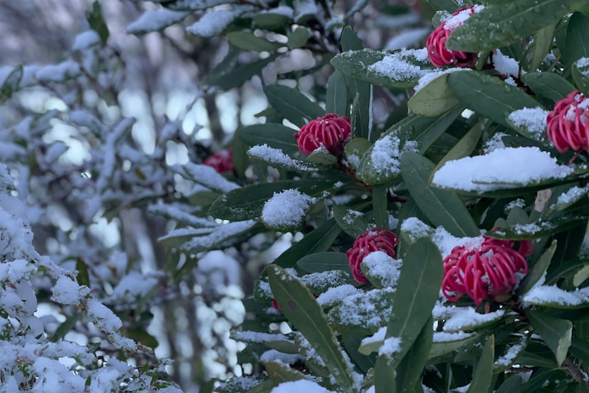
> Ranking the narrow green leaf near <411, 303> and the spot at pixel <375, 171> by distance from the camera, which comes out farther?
the spot at pixel <375, 171>
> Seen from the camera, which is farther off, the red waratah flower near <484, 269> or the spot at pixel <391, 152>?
the spot at pixel <391, 152>
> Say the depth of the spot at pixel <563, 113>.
roughly 0.802 m
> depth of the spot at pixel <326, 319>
roughly 0.834 m
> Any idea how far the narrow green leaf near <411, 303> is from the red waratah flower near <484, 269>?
roughly 0.068 m
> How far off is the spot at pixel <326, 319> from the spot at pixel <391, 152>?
roughly 0.190 m
